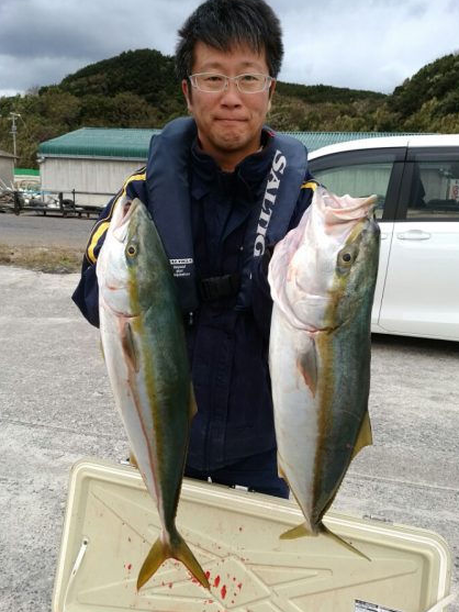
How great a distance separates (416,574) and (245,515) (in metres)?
0.66

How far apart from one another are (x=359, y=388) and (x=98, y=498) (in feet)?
4.36

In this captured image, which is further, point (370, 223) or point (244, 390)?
point (244, 390)

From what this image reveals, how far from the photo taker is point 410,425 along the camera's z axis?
14.3 feet

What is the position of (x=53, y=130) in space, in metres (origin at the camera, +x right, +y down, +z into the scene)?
(-23.29, -23.23, 72.06)

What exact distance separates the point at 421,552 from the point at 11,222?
72.4 ft

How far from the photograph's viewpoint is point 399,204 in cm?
567

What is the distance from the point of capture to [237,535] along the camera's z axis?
7.11 ft

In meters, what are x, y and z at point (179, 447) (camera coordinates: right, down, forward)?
(-0.16, 0.45, 1.72)

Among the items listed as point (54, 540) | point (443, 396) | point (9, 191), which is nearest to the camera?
point (54, 540)

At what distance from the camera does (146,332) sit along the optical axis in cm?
161

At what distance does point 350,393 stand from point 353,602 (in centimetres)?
99

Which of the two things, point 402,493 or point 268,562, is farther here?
point 402,493

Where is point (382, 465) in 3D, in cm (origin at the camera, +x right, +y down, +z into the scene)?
(106, 110, 379)

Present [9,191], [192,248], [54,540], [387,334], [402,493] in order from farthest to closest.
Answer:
1. [9,191]
2. [387,334]
3. [402,493]
4. [54,540]
5. [192,248]

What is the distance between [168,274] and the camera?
166 cm

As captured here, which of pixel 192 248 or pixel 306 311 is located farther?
pixel 192 248

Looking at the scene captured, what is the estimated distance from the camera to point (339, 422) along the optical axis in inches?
61.5

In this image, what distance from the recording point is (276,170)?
1.88 meters

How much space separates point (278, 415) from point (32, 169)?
6453cm

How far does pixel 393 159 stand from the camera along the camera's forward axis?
576 centimetres

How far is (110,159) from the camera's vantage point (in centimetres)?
2995

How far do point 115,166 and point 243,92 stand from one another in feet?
97.7
